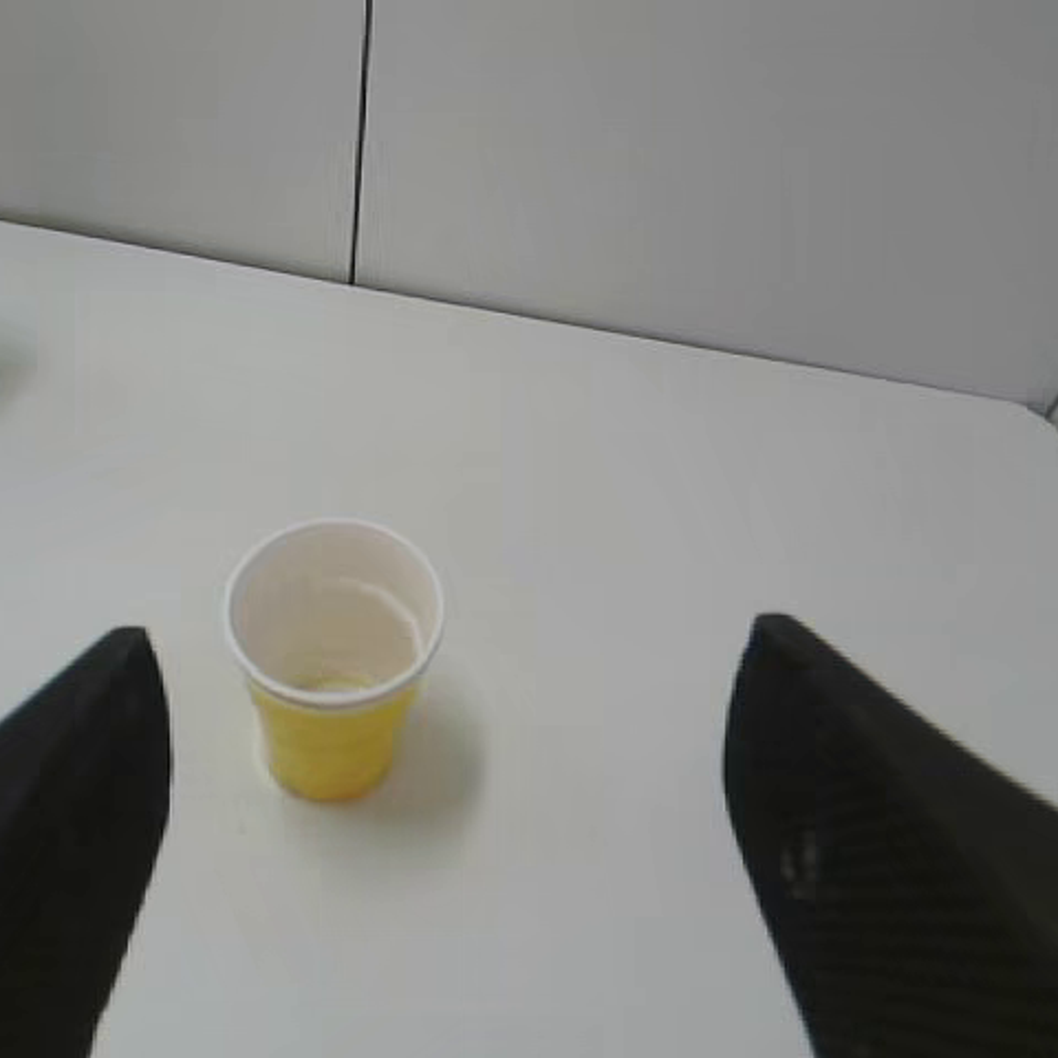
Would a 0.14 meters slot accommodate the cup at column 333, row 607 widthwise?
yes
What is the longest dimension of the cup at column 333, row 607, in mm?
around 92 millimeters
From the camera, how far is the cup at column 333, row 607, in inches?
around 14.8 inches
